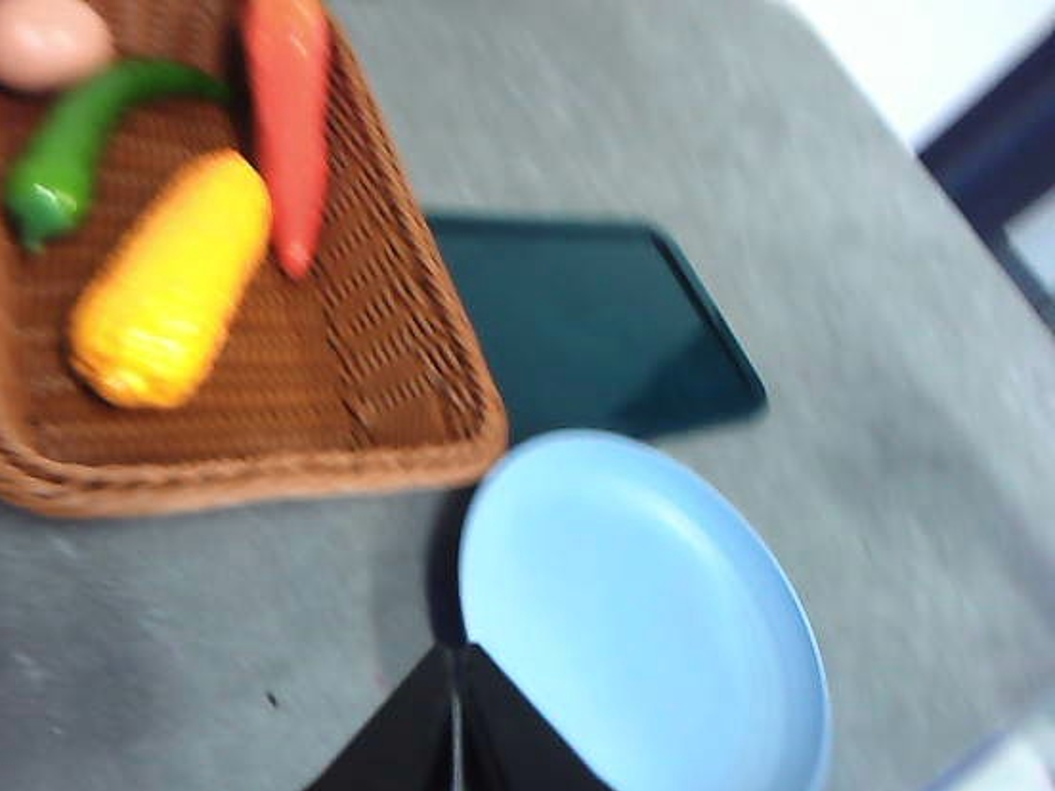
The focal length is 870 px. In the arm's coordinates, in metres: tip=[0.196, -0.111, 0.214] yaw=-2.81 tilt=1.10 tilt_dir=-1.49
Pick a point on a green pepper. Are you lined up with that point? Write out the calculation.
Green pepper: at (81, 144)
Spot straight below the gripper: below the image
Error right in the image ≈ -0.104 m
Error up in the image ≈ 0.266 m
Image right, in the arm's axes = (cos(yaw), sin(yaw)) = (cos(-2.81), sin(-2.81)) = (-0.946, -0.326)
Image up, in the arm's axes = (-sin(yaw), cos(yaw)) = (0.326, -0.946)
Move = error right × image right + error up × image up = -0.104 × (-0.946, -0.326) + 0.266 × (0.326, -0.946) = (0.185, -0.218) m
New position = tip + move = (0.196, -0.111) + (0.185, -0.218) = (0.381, -0.329) m
Length of the move = √(0.185² + (-0.218)²) = 0.286 m
Lined up (within 0.02 m)? 0.286 ≥ 0.02, so no
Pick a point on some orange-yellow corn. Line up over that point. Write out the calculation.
Orange-yellow corn: at (171, 277)
Spot straight below the gripper: below the image
Error right in the image ≈ -0.057 m
Error up in the image ≈ 0.196 m
Image right, in the arm's axes = (cos(yaw), sin(yaw)) = (cos(-2.81), sin(-2.81)) = (-0.946, -0.326)
Image up, in the arm's axes = (-sin(yaw), cos(yaw)) = (0.326, -0.946)
Move = error right × image right + error up × image up = -0.057 × (-0.946, -0.326) + 0.196 × (0.326, -0.946) = (0.118, -0.167) m
New position = tip + move = (0.196, -0.111) + (0.118, -0.167) = (0.314, -0.278) m
Length of the move = √(0.118² + (-0.167)²) = 0.204 m
Lined up before the move (within 0.02 m)? 0.204 ≥ 0.02, so no
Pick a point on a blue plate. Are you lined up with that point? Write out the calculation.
Blue plate: at (646, 639)
Spot straight below the gripper: below the image
Error right in the image ≈ 0.191 m
Error up in the image ≈ 0.140 m
Image right, in the arm's axes = (cos(yaw), sin(yaw)) = (cos(-2.81), sin(-2.81)) = (-0.946, -0.326)
Image up, in the arm's axes = (-sin(yaw), cos(yaw)) = (0.326, -0.946)
Move = error right × image right + error up × image up = 0.191 × (-0.946, -0.326) + 0.140 × (0.326, -0.946) = (-0.135, -0.195) m
New position = tip + move = (0.196, -0.111) + (-0.135, -0.195) = (0.061, -0.306) m
Length of the move = √((-0.135)² + (-0.195)²) = 0.237 m
Lined up (within 0.02 m)? 0.237 ≥ 0.02, so no
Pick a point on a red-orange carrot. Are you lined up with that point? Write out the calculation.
Red-orange carrot: at (289, 115)
Spot straight below the gripper: below the image
Error right in the image ≈ -0.029 m
Error up in the image ≈ 0.327 m
Image right, in the arm's axes = (cos(yaw), sin(yaw)) = (cos(-2.81), sin(-2.81)) = (-0.946, -0.326)
Image up, in the arm's axes = (-sin(yaw), cos(yaw)) = (0.326, -0.946)
Move = error right × image right + error up × image up = -0.029 × (-0.946, -0.326) + 0.327 × (0.326, -0.946) = (0.134, -0.300) m
New position = tip + move = (0.196, -0.111) + (0.134, -0.300) = (0.330, -0.411) m
Length of the move = √(0.134² + (-0.300)²) = 0.329 m
Lined up (within 0.02 m)? 0.329 ≥ 0.02, so no
